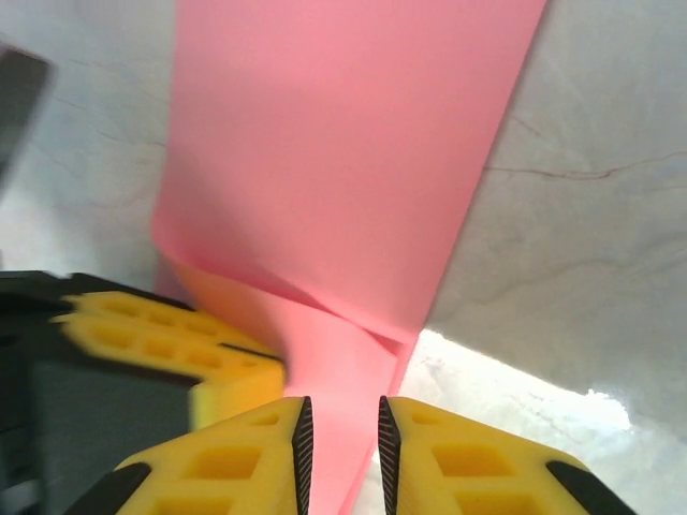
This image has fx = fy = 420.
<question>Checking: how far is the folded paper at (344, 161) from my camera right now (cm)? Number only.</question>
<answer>11.0</answer>
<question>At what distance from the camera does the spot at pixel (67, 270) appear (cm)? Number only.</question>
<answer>18.4</answer>
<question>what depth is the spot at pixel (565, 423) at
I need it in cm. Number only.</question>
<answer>10.2</answer>
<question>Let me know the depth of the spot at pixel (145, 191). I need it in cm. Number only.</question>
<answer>14.7</answer>
